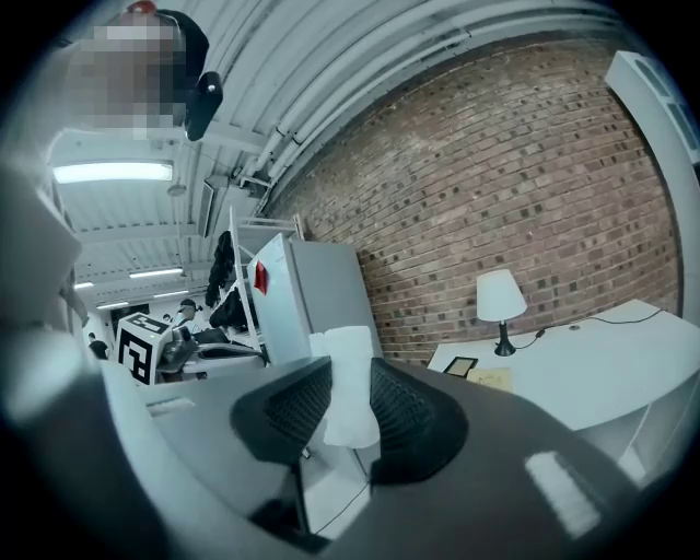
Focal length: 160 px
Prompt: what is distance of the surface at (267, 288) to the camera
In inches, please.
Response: Roughly 30.6 in

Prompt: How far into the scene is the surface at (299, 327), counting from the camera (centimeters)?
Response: Roughly 65.2 cm

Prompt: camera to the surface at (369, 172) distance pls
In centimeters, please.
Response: Roughly 100.4 cm

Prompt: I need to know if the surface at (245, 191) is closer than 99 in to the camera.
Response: Yes

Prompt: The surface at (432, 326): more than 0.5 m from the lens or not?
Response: Yes

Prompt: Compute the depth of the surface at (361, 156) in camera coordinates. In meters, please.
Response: Roughly 1.018 m

